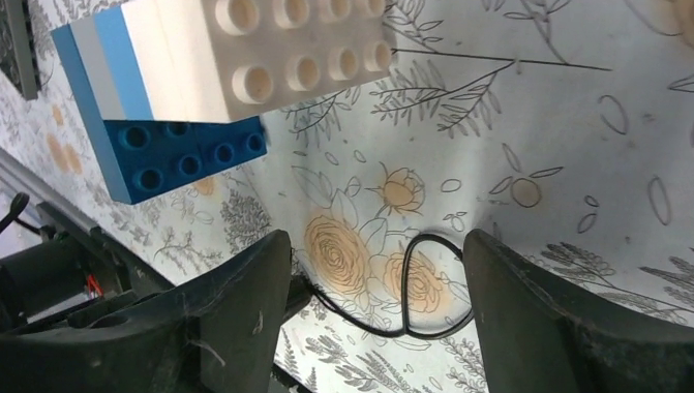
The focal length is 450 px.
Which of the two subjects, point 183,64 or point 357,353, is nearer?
point 183,64

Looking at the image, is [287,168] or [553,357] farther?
[287,168]

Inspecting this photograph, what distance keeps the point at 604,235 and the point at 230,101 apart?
0.105 meters

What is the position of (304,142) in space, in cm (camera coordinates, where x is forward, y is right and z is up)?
(19.0, -1.8, 2.3)

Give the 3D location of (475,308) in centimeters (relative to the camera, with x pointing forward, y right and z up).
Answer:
(13.1, 3.8, -3.3)

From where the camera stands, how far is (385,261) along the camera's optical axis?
184mm

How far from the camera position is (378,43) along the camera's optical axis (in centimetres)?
13.6

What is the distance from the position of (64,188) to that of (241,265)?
43.9cm

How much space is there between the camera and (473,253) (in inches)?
5.28

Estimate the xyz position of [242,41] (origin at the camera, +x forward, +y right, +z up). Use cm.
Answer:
(10.5, -2.4, 3.6)

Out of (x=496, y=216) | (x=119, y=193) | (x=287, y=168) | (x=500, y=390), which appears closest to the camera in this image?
(x=500, y=390)

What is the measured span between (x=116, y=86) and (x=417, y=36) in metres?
0.093

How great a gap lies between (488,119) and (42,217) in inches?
22.01

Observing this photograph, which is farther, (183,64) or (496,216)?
(496,216)

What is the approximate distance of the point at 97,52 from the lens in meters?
0.140

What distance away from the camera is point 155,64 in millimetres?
119

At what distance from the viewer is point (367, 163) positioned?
170 millimetres

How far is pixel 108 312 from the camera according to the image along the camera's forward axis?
0.667ft

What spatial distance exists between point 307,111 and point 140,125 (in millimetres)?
61

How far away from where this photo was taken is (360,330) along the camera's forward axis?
0.698ft

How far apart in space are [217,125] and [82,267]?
1.200 ft

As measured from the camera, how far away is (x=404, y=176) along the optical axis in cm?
16.0

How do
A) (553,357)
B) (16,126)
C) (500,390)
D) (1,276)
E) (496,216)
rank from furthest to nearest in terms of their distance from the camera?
(16,126) > (1,276) > (496,216) > (500,390) > (553,357)
